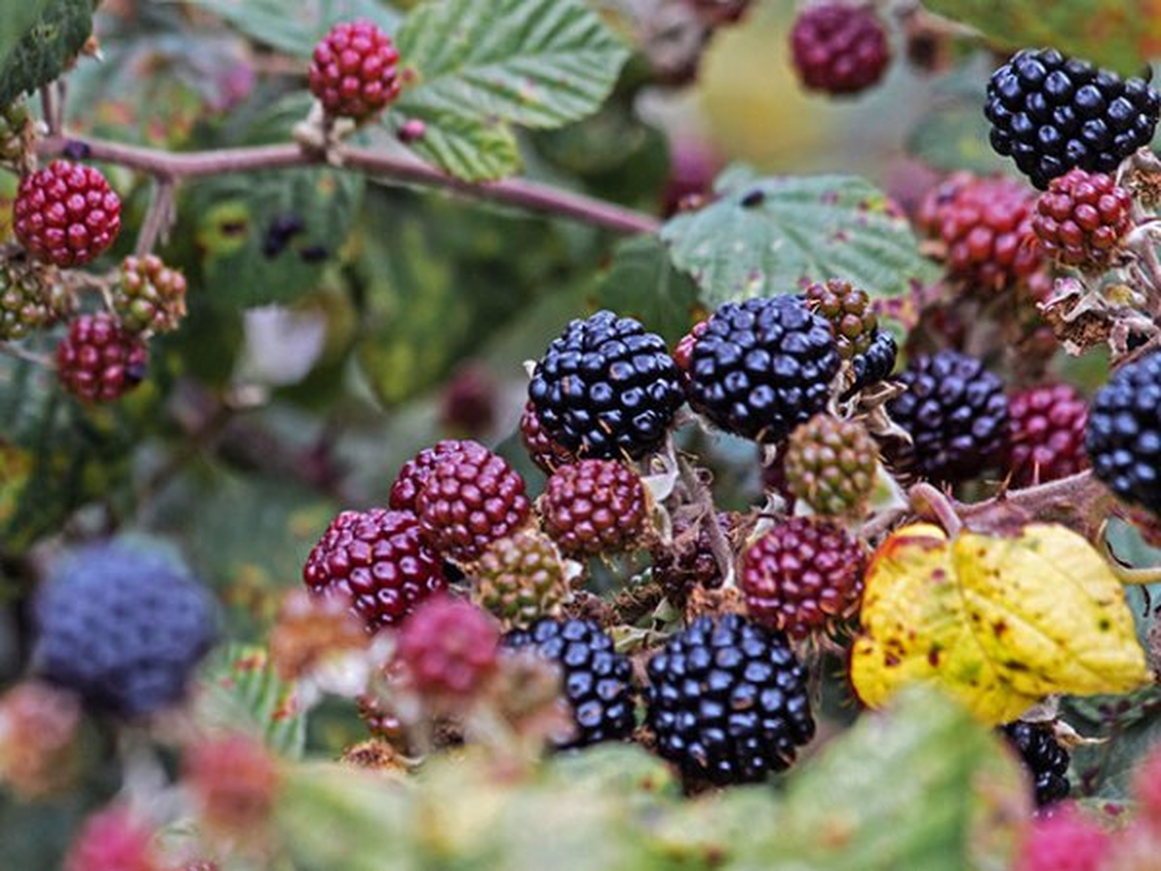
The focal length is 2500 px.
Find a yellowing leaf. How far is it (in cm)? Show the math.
Position in the image: (995, 618)
Edges: (863, 614), (1131, 626)
Size in the image = sqrt((1131 - 863)^2 + (626 - 614)^2) = 268 px
Actual size: about 2.9 cm
Depth = focal length * actual size / size in the image = 2500 * 2.9 / 268 = 27.1 cm
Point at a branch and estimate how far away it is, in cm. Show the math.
Position in the image: (353, 159)
Edges: (45, 142), (654, 217)
Size in the image = sqrt((654 - 45)^2 + (217 - 142)^2) = 614 px
Actual size: about 9.4 cm
Depth = focal length * actual size / size in the image = 2500 * 9.4 / 614 = 38.3 cm
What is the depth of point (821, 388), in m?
0.288
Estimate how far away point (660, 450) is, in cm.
30.0
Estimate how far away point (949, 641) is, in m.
0.274
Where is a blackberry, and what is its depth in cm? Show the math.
Position in the image: (120, 630)
Edges: (35, 604), (204, 653)
Size in the image = sqrt((204 - 35)^2 + (653 - 604)^2) = 176 px
Actual size: about 1.7 cm
Depth = focal length * actual size / size in the image = 2500 * 1.7 / 176 = 24.1 cm
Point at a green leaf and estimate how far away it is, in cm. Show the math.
Position in the image: (796, 239)
Edges: (662, 237), (916, 240)
Size in the image = sqrt((916 - 662)^2 + (240 - 237)^2) = 254 px
Actual size: about 3.8 cm
Depth = focal length * actual size / size in the image = 2500 * 3.8 / 254 = 37.4 cm
